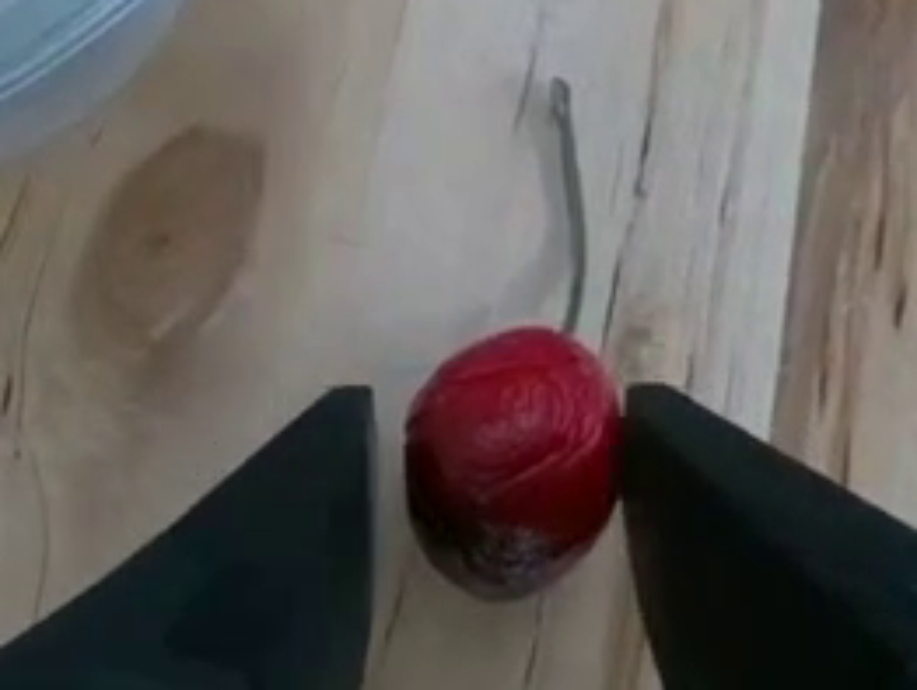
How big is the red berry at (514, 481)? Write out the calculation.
Physical span ≈ 2.4 cm
Opposite edges: (514, 330), (514, 597)
Apparent span = 597 - 330 = 267 px
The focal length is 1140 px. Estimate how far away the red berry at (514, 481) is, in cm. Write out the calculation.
Distance from the camera = focal length · physical span / apparent span = 1140 · 2.4 / 267 = 10.2 cm
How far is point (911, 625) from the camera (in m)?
0.062
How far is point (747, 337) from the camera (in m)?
0.119
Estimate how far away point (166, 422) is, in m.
0.116
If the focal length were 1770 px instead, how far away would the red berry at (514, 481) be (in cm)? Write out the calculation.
Distance from the camera = focal length · physical span / apparent span = 1770 · 2.4 / 267 = 15.9 cm
